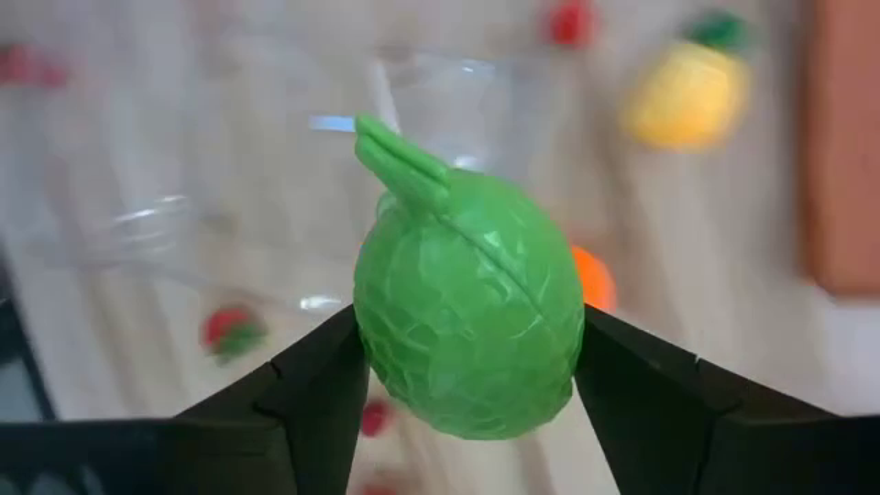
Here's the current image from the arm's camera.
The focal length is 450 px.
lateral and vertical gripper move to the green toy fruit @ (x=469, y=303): Left by 5 mm, up by 20 mm.
